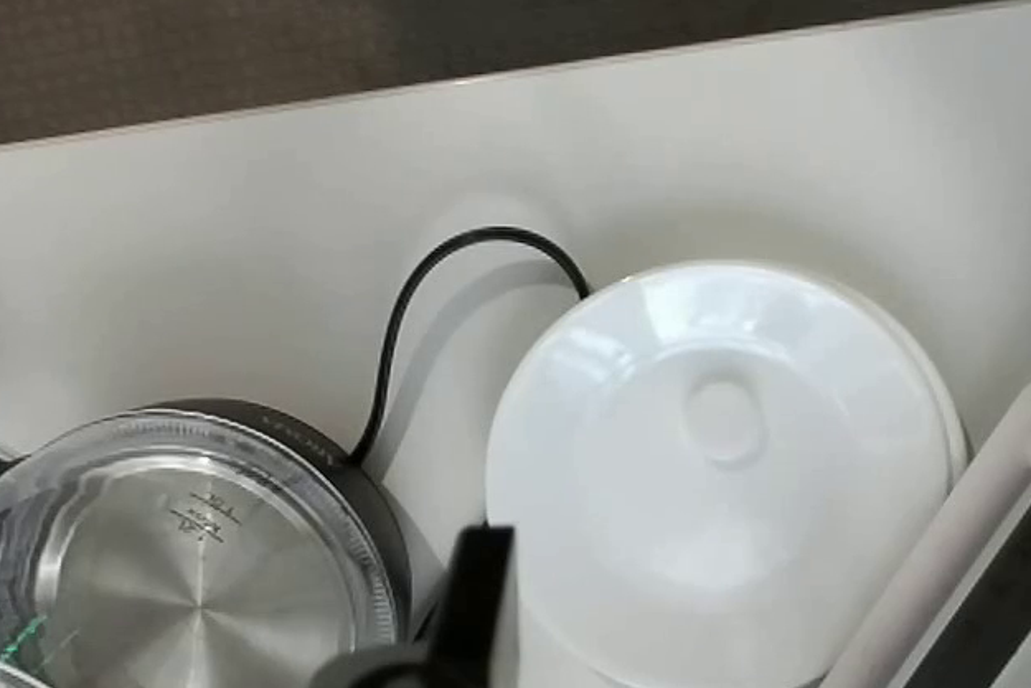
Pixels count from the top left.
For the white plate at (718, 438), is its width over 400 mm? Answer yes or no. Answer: No.
